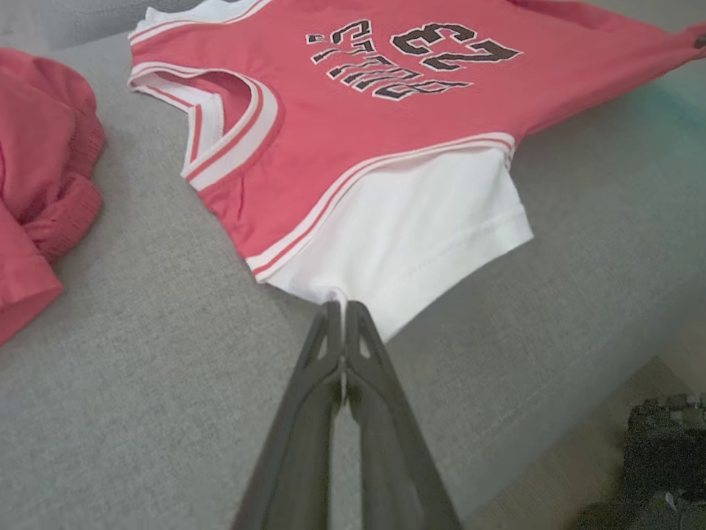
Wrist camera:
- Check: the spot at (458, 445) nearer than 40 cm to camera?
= yes
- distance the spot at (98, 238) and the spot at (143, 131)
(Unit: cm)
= 9.3
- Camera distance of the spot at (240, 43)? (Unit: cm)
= 29.7
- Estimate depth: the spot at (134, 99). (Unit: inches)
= 10.5
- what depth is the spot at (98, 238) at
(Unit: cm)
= 19.8
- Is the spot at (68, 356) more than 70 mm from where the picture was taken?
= yes
